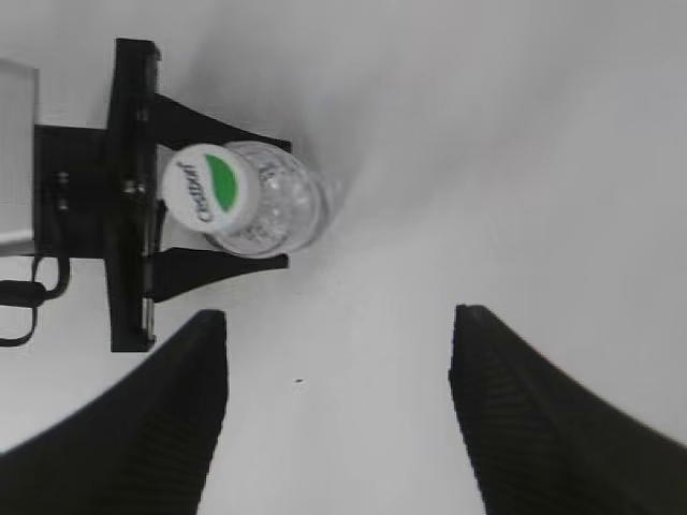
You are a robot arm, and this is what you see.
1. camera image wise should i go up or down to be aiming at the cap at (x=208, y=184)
The answer is up.
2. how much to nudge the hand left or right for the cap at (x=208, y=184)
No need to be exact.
4 centimetres left, approximately.
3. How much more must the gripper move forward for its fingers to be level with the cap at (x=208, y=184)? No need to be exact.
8 centimetres more.
